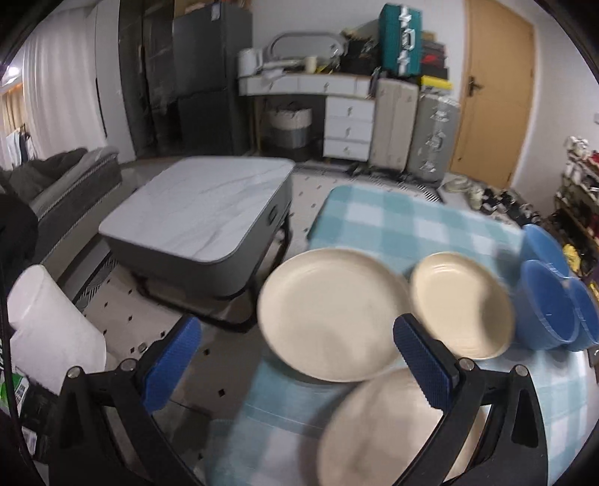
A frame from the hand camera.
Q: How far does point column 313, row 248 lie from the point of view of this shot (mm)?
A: 378 mm
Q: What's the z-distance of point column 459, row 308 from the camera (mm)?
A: 273 mm
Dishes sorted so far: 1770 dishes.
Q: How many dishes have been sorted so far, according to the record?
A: 1770 dishes.
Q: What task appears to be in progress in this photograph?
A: The gripper appears to be handling or arranging the dishware on the cloth-covered table.
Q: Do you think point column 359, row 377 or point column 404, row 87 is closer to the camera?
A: point column 359, row 377
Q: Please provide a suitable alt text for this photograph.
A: A gripper's view of round beige dishes and blue containers on a checked tablecloth in a furnished room.
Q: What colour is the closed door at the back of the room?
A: The door is a light tan colour.
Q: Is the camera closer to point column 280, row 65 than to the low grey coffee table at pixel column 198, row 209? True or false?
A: false
